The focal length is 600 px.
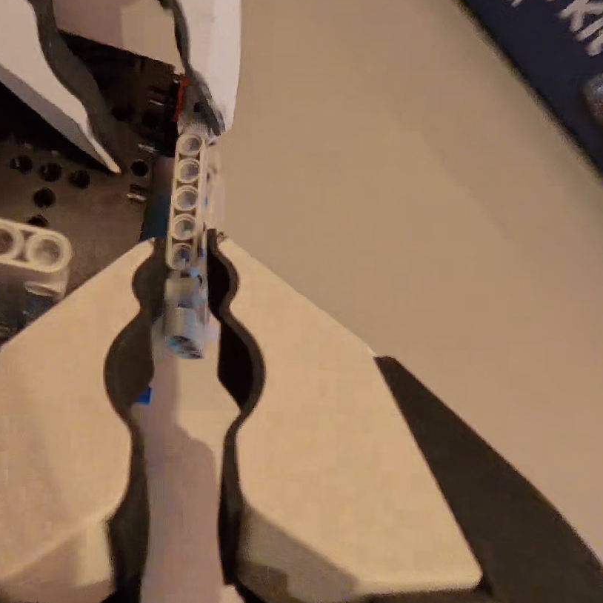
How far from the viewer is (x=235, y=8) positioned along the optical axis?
5.39 inches

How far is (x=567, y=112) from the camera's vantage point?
0.268 meters

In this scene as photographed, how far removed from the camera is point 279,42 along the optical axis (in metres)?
0.225

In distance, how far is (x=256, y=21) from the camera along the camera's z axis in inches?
8.75

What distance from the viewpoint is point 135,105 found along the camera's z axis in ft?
0.542

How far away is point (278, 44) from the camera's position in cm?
22.4

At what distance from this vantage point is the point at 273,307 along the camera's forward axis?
108 mm

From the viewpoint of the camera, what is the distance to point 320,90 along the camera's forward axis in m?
0.228

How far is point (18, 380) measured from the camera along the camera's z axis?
8.3 cm
